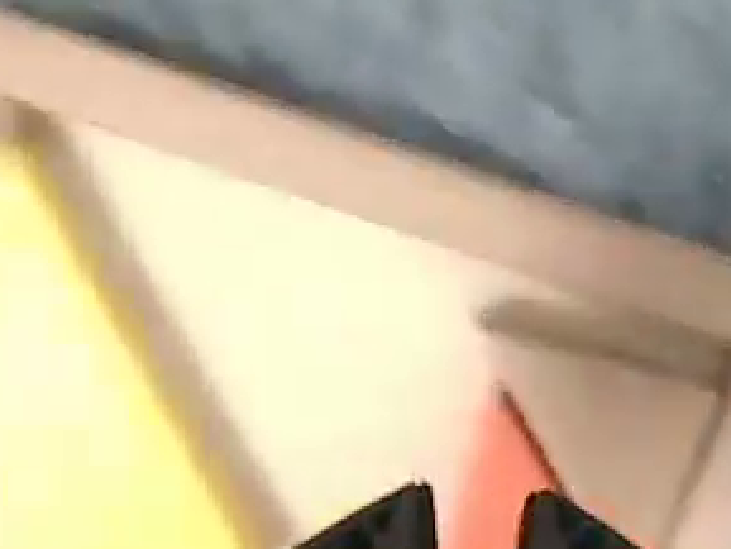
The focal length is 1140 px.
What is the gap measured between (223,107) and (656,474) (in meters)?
0.078

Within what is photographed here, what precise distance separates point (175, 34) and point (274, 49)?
1.3 centimetres

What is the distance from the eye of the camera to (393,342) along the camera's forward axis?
0.522ft

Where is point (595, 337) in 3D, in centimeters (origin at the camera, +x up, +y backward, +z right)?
(-0.9, -15.6, 3.2)

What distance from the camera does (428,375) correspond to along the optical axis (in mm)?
159

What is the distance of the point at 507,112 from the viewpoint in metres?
0.154

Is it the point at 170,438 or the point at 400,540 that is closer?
the point at 400,540

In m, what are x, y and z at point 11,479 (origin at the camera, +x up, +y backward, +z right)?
(-0.028, -0.161, -0.047)

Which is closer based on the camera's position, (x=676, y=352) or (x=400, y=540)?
(x=400, y=540)

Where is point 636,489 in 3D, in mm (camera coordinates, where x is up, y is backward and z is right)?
(-31, -159, 39)

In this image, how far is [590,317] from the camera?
0.510 feet

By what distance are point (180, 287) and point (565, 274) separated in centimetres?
5.2

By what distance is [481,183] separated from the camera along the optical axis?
0.488 ft

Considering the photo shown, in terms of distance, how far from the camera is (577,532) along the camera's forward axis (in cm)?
11.6

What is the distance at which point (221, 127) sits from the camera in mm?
151

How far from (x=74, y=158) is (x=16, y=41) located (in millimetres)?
15

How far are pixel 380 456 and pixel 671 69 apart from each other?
67 mm

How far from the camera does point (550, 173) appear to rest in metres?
0.154

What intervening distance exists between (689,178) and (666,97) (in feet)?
0.037

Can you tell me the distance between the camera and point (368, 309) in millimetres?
159
